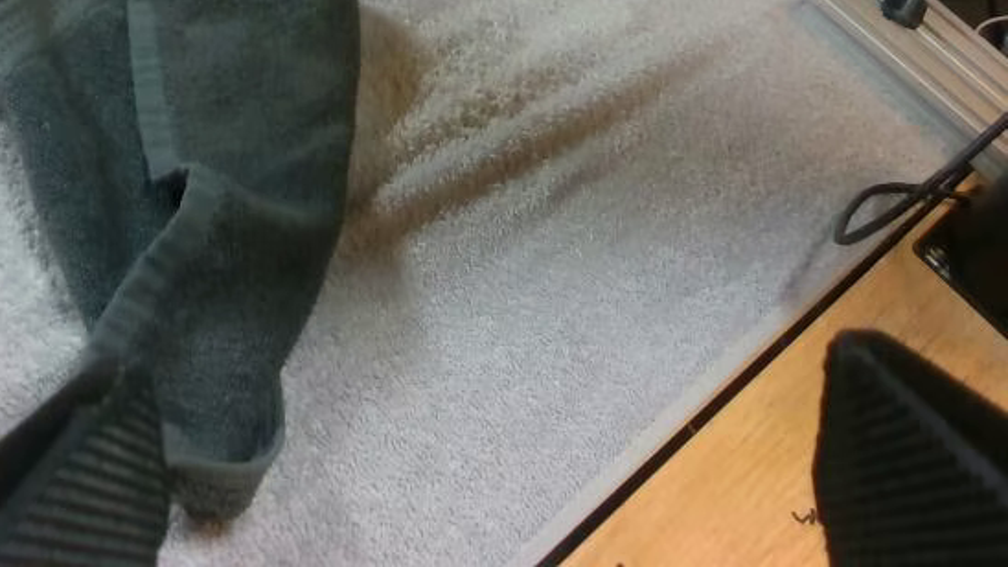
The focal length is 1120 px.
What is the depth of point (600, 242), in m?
0.491
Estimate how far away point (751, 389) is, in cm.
45.9
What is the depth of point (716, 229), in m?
0.515
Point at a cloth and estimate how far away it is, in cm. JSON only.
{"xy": [168, 70], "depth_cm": 45.9}
